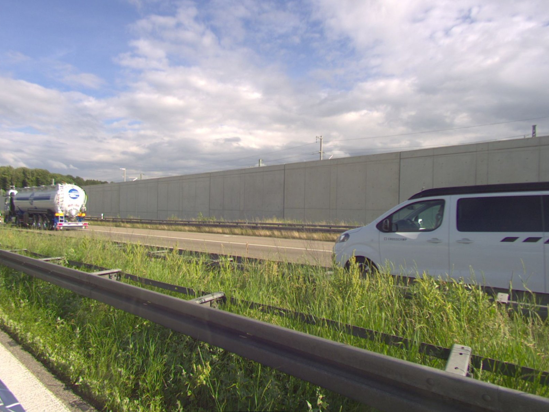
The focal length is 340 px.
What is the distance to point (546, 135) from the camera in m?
19.6

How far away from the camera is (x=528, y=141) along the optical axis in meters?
20.1

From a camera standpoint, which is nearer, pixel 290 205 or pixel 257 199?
pixel 290 205

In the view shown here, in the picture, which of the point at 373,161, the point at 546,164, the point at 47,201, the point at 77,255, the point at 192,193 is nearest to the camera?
the point at 77,255

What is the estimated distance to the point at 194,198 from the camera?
38247mm

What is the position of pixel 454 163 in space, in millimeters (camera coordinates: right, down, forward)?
(11324, -2623, 22289)

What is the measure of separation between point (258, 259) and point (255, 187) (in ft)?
69.6

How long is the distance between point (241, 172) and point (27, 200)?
20076mm

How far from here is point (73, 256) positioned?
5689mm

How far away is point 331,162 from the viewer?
27.6 metres

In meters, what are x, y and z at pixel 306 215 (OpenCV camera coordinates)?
(2.64, 0.81, 28.98)

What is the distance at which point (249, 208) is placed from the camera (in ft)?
108

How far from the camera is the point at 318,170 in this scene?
28.3 m

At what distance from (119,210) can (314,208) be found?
1290 inches

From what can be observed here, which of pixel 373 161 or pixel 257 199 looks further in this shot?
pixel 257 199

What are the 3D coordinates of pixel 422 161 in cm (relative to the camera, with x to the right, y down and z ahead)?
(983, -288, 2344)

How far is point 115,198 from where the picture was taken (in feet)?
163

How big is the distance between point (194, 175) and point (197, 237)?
16895 millimetres

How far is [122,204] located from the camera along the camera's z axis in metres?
48.4

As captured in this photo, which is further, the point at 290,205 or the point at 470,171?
the point at 290,205

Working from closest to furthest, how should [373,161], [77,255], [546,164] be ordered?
[77,255], [546,164], [373,161]

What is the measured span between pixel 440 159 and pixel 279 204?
43.6ft

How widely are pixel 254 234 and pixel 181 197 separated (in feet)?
59.7
